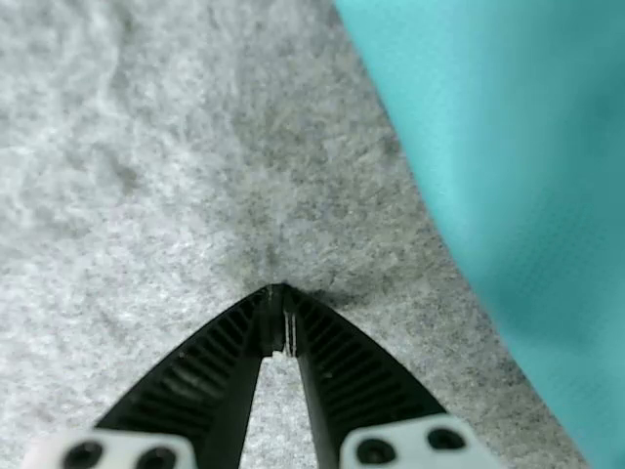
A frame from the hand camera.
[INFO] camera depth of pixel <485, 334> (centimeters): 15
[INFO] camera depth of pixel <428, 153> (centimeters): 11
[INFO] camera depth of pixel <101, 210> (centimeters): 12
